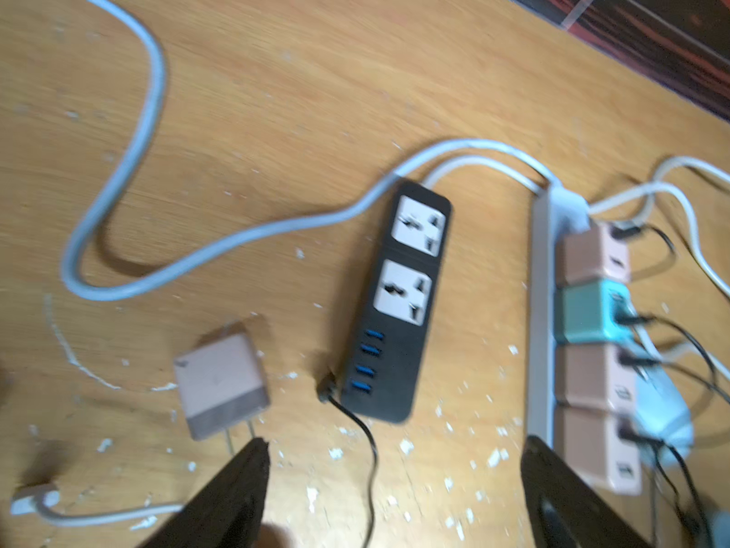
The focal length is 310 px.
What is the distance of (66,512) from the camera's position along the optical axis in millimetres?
171

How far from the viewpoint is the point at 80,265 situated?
0.196 meters

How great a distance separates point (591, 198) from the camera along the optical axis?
0.316 meters

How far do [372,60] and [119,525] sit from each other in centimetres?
35.7

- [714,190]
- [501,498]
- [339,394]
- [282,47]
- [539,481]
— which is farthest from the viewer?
[714,190]

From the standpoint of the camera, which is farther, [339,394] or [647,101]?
[647,101]

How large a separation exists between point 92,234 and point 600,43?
58.1 centimetres

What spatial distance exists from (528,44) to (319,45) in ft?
0.823

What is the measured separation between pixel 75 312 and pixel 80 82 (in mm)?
143

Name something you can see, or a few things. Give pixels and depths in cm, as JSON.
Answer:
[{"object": "black power strip", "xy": [394, 308], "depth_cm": 20.4}]

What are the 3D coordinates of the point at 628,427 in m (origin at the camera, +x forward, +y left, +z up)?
(0.175, -0.162, -0.088)

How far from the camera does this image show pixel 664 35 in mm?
364

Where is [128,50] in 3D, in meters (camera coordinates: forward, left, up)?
(0.233, 0.165, 0.148)

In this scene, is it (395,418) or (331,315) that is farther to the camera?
(331,315)

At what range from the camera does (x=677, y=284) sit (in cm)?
31.9

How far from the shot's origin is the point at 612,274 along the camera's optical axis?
0.202 metres

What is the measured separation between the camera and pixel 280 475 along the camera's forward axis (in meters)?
0.195

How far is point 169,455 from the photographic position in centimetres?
18.6
